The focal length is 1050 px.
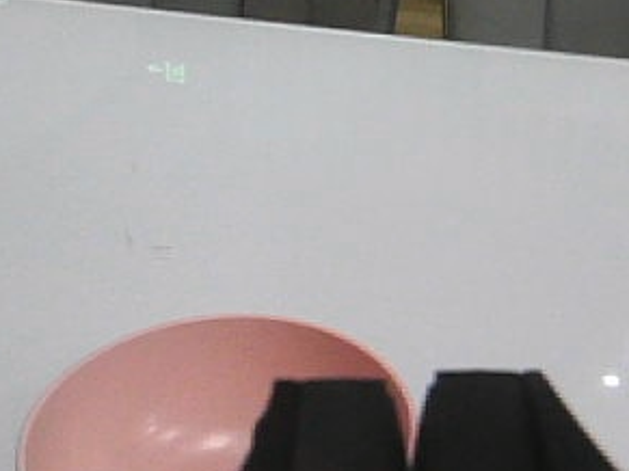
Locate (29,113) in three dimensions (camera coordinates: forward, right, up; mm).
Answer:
(770, -202, 88)

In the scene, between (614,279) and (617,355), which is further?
(614,279)

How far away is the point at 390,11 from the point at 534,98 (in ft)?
1.702

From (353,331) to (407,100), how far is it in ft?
0.996

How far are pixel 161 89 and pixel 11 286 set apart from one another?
28.0 cm

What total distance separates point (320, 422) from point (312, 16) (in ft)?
4.233

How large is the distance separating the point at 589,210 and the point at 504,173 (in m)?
0.068

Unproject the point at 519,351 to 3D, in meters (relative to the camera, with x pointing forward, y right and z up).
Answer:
(0.507, 0.099, -0.056)

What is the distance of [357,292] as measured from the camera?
0.556m

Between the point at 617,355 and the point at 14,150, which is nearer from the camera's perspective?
the point at 617,355

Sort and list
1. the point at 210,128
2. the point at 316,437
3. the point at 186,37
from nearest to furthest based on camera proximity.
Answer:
the point at 316,437, the point at 210,128, the point at 186,37

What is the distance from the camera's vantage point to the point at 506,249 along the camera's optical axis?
59.0cm

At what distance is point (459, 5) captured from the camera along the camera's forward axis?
1.215m

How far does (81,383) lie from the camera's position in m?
0.404

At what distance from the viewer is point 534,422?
107 mm

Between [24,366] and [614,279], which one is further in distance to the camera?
[614,279]

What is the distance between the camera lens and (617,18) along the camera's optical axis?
1.261m

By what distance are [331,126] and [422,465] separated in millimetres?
647

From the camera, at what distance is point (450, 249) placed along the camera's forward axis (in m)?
0.592

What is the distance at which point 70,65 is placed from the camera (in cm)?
85.7

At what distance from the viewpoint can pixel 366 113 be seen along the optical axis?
76.2cm

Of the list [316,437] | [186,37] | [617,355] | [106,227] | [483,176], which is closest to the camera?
[316,437]

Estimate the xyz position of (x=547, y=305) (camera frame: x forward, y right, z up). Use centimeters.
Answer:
(54.2, 12.0, -3.6)
